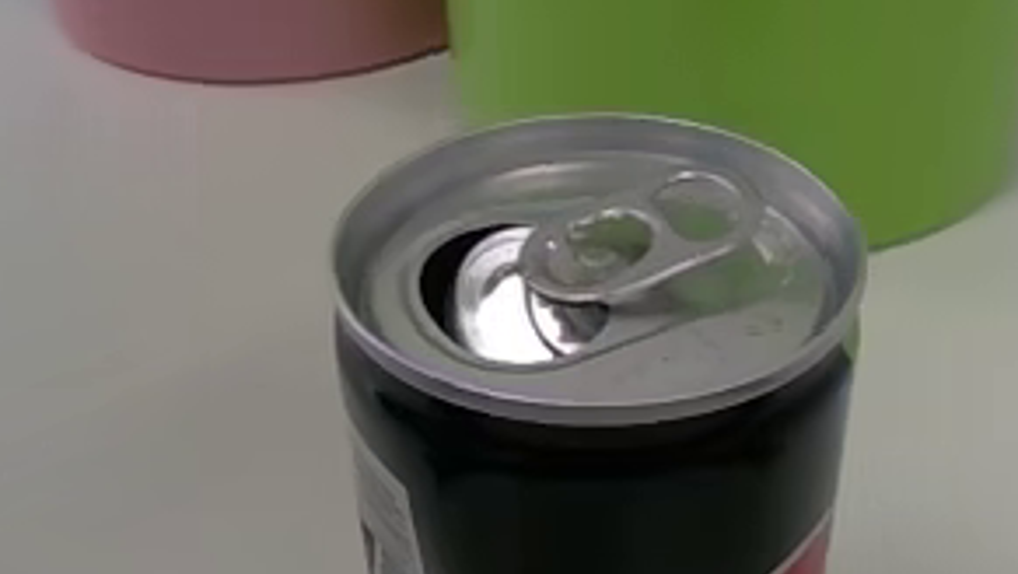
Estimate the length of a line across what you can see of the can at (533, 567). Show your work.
True size ≈ 4.8 cm
Endpoints: (369, 567), (823, 567)
Size in pixels = 823 − 369 = 454 px
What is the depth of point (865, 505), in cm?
25.4
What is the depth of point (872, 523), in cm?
25.1
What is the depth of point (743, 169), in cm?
14.3
